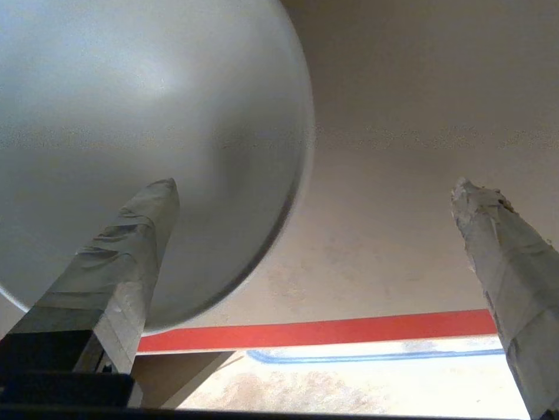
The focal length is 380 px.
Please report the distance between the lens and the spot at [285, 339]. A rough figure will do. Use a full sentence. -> The estimated depth of the spot at [285, 339] from the camera is 15 cm.
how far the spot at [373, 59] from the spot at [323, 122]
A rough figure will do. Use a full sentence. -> The actual distance between the spot at [373, 59] and the spot at [323, 122] is close to 3 cm.
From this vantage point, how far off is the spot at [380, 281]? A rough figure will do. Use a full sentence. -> In this image, the depth of the spot at [380, 281] is roughly 15 cm.
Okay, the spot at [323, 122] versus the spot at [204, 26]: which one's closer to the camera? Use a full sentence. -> Between the spot at [323, 122] and the spot at [204, 26], the one that comes first in depth is the spot at [204, 26].
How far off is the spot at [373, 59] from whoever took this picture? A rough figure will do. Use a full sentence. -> The z-distance from the camera to the spot at [373, 59] is 15 cm.
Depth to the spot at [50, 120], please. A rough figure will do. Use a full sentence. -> From where the picture was taken, the spot at [50, 120] is about 14 cm away.
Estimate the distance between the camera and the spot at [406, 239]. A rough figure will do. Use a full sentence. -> In this image, the depth of the spot at [406, 239] is roughly 15 cm.
